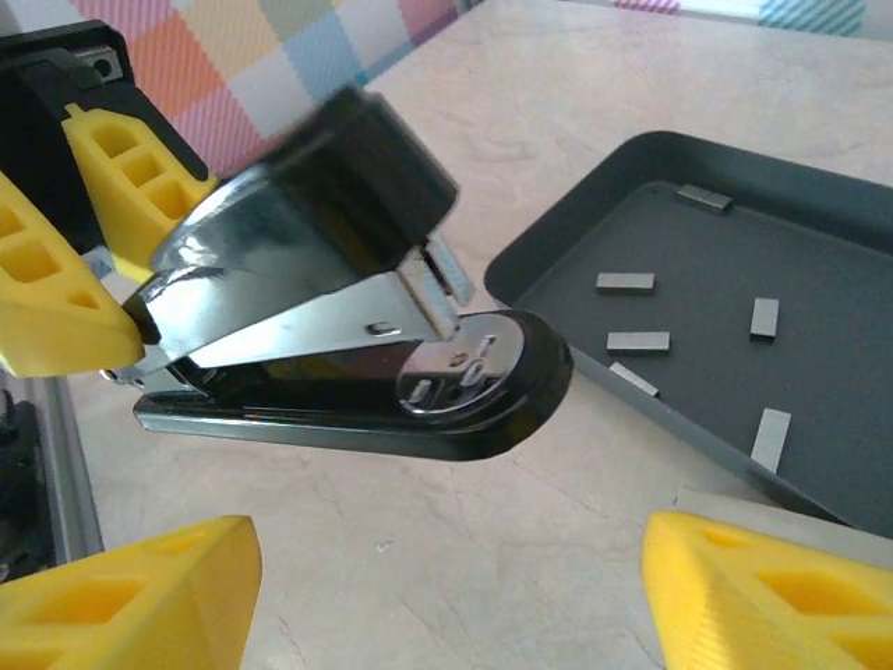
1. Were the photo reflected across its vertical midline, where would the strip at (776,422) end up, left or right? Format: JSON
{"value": "left"}
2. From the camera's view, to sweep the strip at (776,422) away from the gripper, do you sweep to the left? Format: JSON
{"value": "no"}
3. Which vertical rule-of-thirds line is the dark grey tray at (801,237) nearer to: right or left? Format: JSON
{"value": "right"}
